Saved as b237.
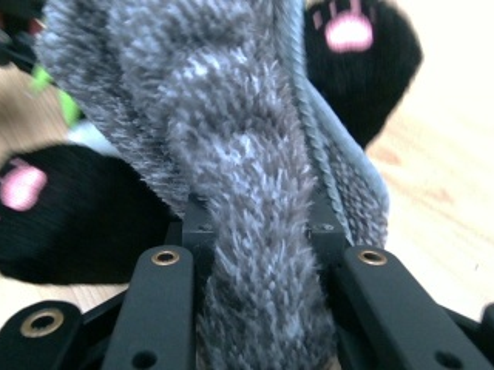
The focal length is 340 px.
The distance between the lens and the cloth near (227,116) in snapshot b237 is 8 centimeters.
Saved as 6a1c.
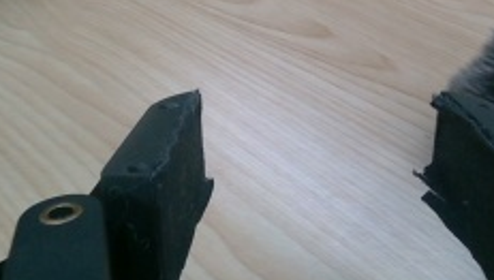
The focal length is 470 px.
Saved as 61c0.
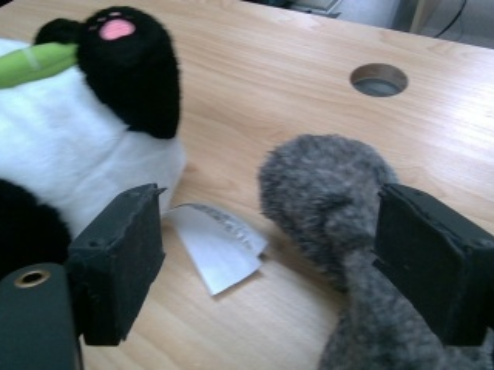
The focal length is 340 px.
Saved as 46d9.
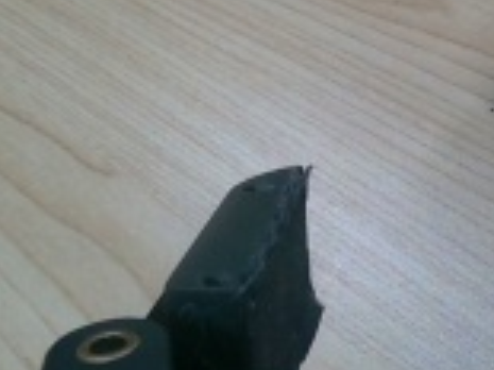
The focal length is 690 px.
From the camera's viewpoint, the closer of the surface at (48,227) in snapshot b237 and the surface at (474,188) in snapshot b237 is the surface at (48,227) in snapshot b237.
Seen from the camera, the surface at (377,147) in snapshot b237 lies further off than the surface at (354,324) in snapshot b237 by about 16 centimeters.
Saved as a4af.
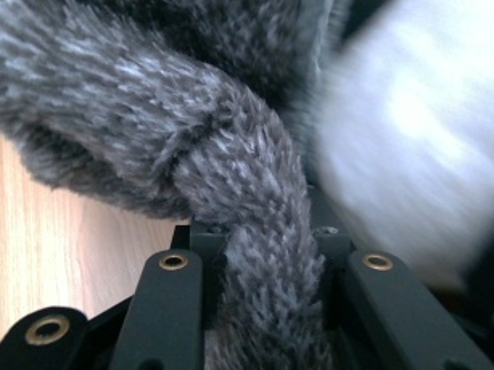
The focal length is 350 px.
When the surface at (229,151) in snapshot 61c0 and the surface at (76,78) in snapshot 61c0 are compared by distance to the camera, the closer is the surface at (76,78) in snapshot 61c0.
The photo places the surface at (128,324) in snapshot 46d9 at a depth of 8 centimeters.
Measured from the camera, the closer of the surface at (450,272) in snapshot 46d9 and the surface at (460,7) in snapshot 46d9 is the surface at (450,272) in snapshot 46d9.
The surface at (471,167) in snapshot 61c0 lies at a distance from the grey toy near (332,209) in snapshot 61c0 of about 13 centimeters.
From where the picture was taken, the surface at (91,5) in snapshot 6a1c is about 28 centimeters away.
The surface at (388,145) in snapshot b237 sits 23 centimeters from the camera.
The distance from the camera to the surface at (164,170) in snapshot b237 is 10 centimeters.
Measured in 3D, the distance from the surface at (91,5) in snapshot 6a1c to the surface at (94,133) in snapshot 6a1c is 9 centimeters.
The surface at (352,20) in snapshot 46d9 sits 20 centimeters from the camera.
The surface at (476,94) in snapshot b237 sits 24 centimeters from the camera.
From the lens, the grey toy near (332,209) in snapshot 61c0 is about 17 centimeters away.
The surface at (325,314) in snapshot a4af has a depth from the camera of 8 centimeters.
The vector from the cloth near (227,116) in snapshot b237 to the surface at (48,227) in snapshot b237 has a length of 8 centimeters.
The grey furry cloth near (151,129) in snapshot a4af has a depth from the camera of 8 centimeters.
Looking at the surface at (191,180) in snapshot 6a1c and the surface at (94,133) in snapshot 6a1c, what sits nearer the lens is the surface at (191,180) in snapshot 6a1c.
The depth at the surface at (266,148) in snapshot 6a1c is 21 centimeters.
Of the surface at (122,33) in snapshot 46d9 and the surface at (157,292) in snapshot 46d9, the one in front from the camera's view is the surface at (157,292) in snapshot 46d9.
